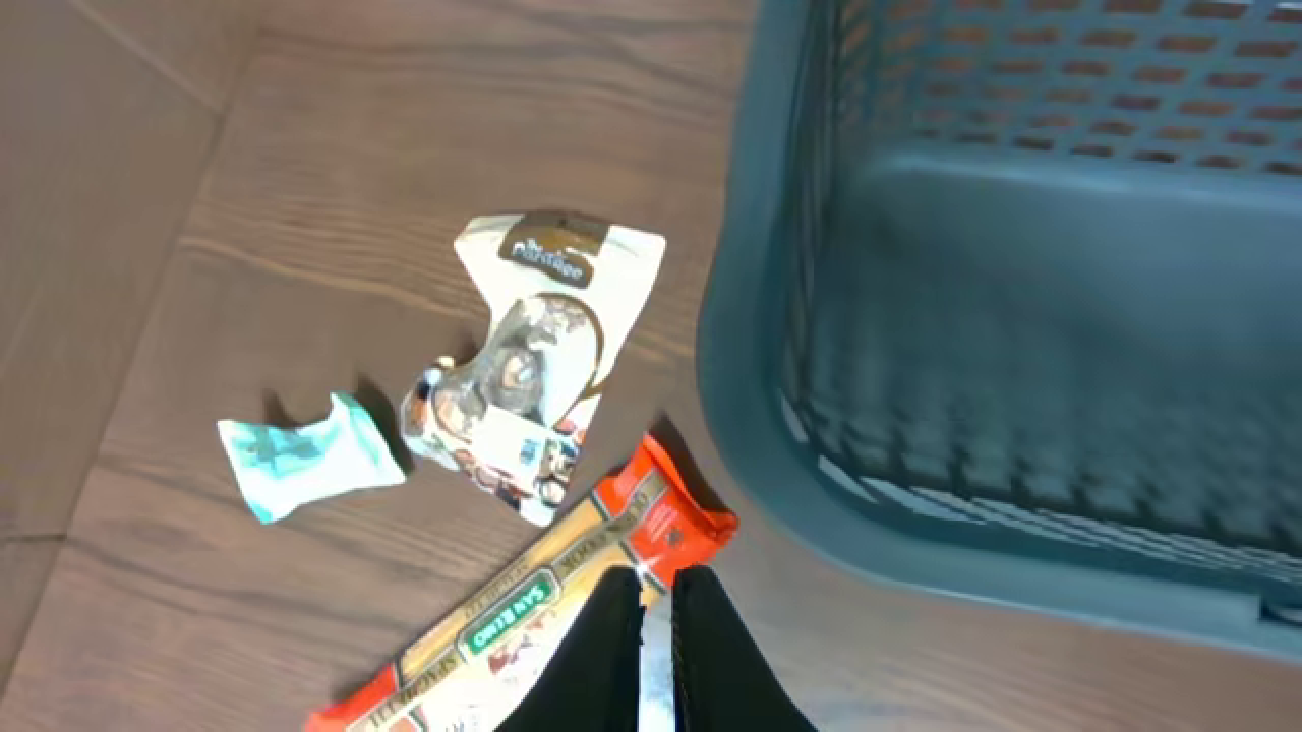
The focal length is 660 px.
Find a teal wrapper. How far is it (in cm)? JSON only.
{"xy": [306, 452], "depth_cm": 48.6}
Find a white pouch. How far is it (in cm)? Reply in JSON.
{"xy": [544, 285], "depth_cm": 48.3}
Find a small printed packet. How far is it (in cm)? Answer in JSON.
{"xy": [489, 415], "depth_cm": 46.2}
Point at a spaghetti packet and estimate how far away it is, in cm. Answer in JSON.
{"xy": [509, 608], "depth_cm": 44.0}
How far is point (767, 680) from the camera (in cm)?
6.4
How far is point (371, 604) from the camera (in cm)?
48.8
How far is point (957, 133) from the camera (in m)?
0.436
